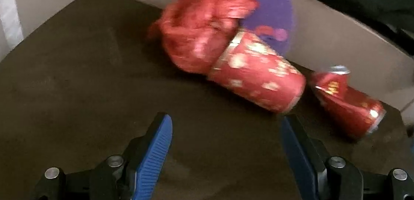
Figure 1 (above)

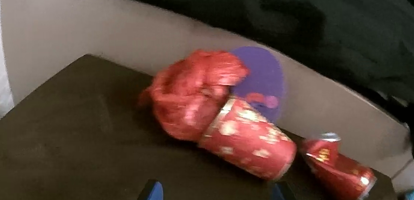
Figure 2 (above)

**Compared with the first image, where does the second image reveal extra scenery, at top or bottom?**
Top

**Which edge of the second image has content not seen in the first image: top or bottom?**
Top

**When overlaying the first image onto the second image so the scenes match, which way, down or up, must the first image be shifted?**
Down

